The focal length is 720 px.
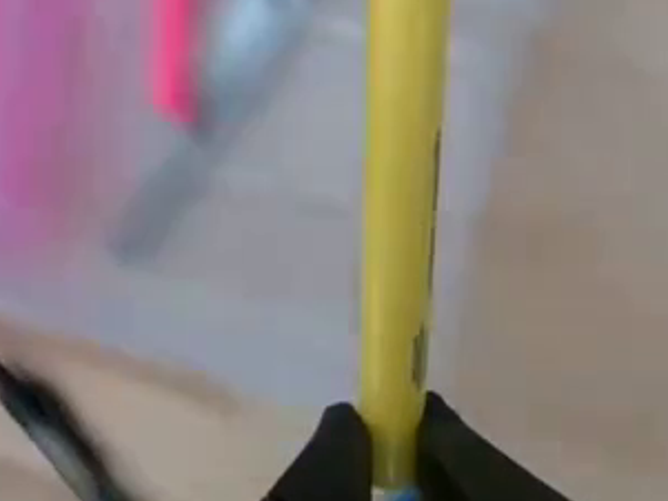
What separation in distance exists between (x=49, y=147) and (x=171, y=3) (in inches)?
2.37

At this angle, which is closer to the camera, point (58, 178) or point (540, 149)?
point (540, 149)

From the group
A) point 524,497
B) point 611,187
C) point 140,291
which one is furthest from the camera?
point 140,291

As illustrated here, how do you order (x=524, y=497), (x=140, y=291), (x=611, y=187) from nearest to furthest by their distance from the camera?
(x=524, y=497) → (x=611, y=187) → (x=140, y=291)

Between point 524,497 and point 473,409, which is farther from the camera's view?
point 473,409

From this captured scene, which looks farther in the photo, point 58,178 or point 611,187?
point 58,178

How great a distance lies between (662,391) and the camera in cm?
17.4

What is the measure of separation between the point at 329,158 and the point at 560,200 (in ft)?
0.198

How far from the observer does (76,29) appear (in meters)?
0.220

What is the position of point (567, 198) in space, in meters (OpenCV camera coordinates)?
(0.057, -0.013, 0.178)

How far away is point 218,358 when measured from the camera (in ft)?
0.679

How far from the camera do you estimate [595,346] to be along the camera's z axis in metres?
0.178

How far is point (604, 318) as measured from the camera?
0.177 meters

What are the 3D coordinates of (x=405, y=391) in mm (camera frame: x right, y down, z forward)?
(9, 19, 92)

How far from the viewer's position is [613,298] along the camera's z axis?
0.580 ft

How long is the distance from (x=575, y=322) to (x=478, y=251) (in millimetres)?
30

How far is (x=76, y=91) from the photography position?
22.0 centimetres

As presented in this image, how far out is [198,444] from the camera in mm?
213

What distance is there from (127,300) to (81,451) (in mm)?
52

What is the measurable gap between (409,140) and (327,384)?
12.1cm

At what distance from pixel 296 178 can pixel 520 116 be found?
6.0 cm

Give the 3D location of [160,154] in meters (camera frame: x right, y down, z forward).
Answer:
(-0.051, -0.028, 0.210)

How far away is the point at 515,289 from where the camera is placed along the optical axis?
0.183 metres
